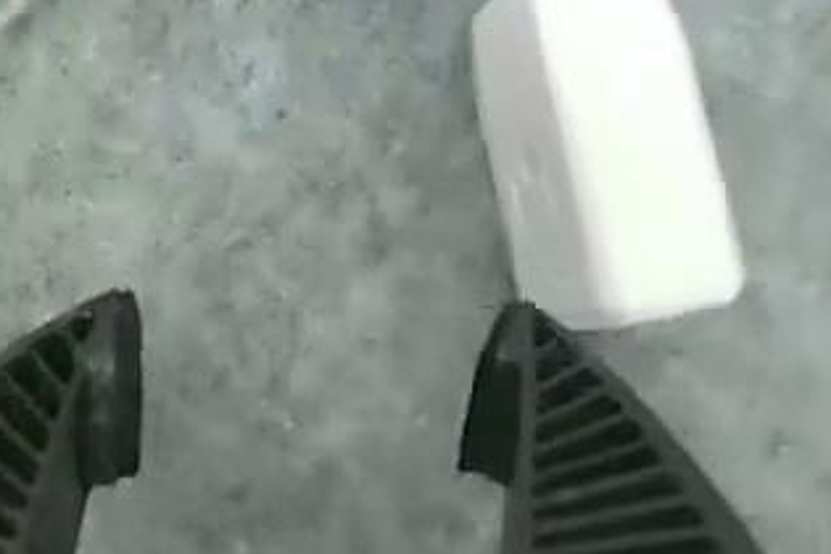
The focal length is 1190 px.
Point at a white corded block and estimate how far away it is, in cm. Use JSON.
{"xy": [597, 133], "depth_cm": 15.8}
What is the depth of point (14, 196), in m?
0.158
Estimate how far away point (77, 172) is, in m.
0.161
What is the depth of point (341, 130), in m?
0.175
